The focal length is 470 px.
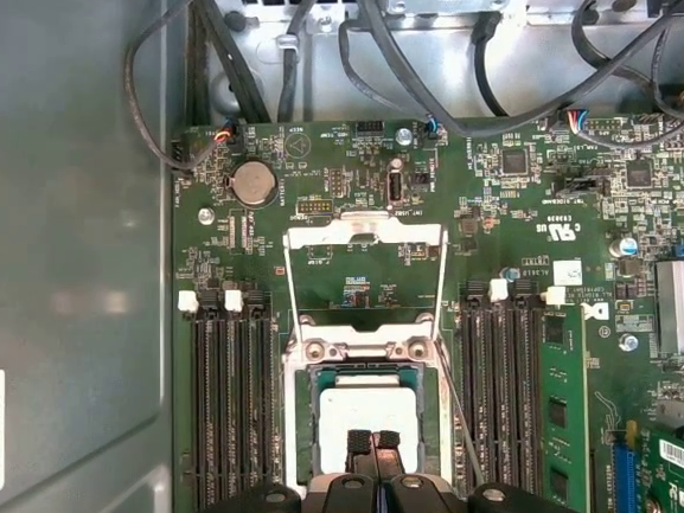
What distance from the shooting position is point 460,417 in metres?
0.209

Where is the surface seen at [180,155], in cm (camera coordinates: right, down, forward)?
(-7.5, -4.7, 22.1)

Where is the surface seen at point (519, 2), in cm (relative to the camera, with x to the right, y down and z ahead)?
(8.9, -12.7, 23.5)

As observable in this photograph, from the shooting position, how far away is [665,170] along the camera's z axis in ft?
0.717

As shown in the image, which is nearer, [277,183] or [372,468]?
[372,468]

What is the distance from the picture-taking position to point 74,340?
0.489 ft

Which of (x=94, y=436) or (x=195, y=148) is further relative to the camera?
(x=195, y=148)

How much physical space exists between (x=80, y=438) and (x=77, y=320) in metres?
0.038

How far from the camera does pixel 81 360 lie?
0.152 meters

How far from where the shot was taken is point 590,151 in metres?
0.221

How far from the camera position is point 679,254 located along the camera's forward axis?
0.689 ft

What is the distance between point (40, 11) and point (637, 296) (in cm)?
25.3

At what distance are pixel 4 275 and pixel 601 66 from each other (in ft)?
0.781

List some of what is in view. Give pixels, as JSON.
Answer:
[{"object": "cpu cover", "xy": [368, 233]}]

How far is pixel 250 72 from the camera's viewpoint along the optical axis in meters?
0.246

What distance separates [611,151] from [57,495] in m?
0.258

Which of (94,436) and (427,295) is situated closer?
(94,436)

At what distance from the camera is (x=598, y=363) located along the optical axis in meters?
0.212
